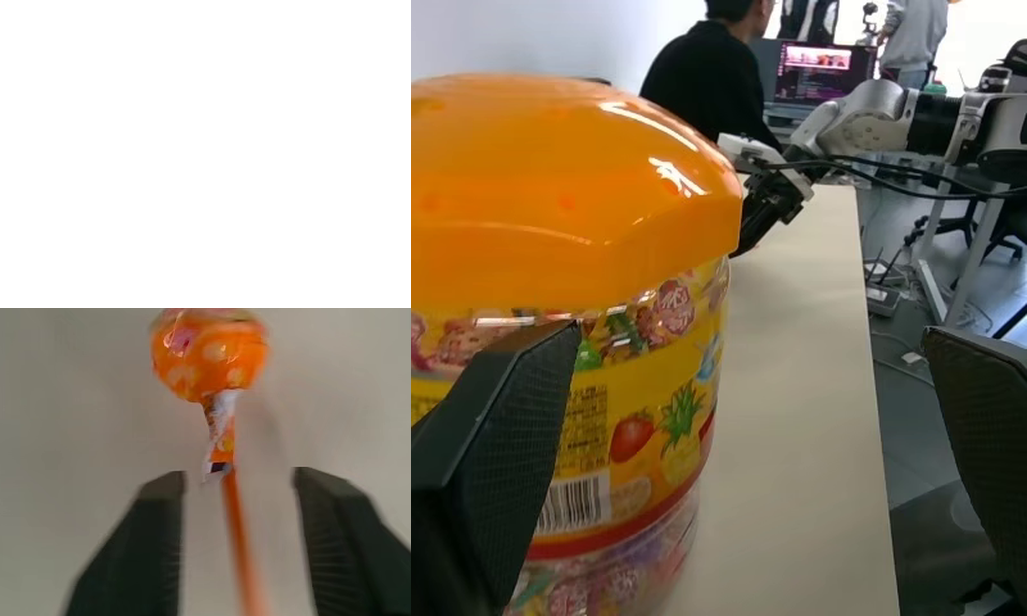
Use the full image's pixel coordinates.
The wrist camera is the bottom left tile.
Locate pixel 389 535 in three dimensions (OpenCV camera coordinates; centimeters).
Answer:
(3.1, 1.2, 6.9)

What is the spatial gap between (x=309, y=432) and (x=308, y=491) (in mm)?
31

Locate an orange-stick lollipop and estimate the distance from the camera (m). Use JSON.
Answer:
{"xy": [211, 348], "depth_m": 0.099}

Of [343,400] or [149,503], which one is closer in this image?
[149,503]

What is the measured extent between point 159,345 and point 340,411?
0.053m

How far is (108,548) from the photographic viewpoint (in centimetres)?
7.2

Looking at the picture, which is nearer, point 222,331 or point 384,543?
point 384,543

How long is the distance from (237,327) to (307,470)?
1.49 inches

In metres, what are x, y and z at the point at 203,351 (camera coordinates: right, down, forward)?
(0.000, -0.026, 0.099)

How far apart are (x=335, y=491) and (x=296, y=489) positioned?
0.059 feet

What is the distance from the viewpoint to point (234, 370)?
0.329ft

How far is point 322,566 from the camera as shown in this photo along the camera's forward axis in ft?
0.267

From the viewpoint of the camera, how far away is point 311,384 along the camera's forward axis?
0.389 ft

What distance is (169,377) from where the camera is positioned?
0.105m

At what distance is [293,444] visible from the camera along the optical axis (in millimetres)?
116

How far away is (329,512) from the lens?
78 mm

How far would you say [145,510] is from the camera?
0.256 feet
